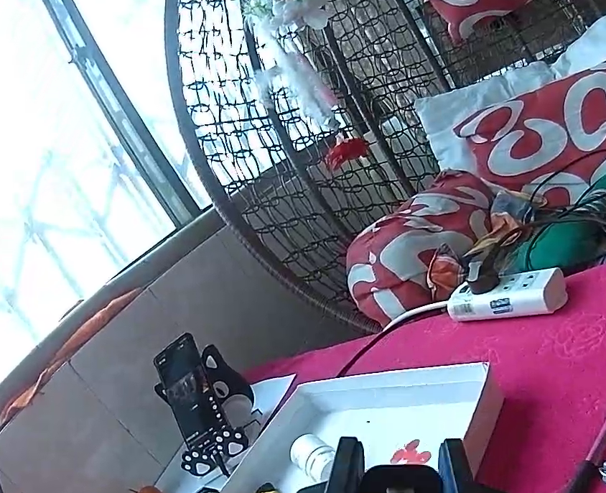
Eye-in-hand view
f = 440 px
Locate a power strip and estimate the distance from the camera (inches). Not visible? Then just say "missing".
x=509, y=293, 16 in
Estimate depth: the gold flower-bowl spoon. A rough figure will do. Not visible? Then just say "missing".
missing
